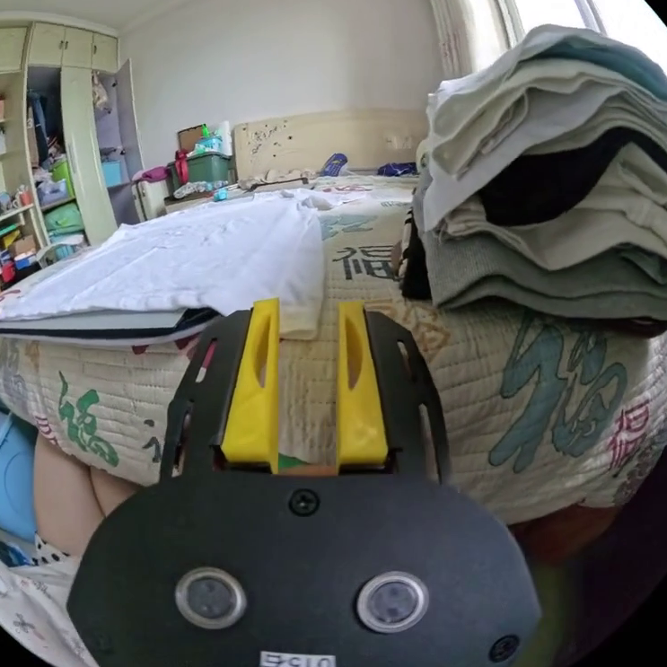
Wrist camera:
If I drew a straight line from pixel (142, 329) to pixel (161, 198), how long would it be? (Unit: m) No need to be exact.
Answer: 2.7
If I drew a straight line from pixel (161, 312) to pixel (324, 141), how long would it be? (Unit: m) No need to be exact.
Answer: 2.5
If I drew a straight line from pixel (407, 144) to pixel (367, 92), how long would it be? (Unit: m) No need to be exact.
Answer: 0.6
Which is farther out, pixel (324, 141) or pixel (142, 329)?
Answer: pixel (324, 141)
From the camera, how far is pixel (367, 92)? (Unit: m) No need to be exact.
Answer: 1.6
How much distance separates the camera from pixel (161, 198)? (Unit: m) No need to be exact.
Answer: 1.9
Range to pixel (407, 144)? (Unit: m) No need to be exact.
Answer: 1.9
